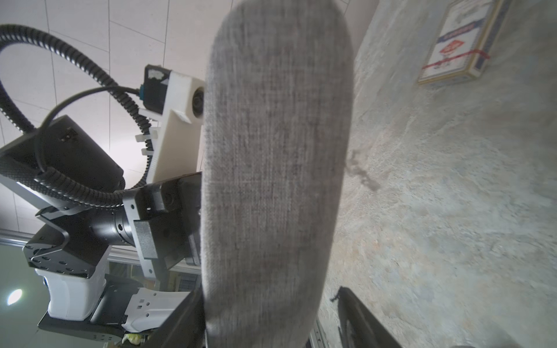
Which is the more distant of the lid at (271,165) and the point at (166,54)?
point at (166,54)
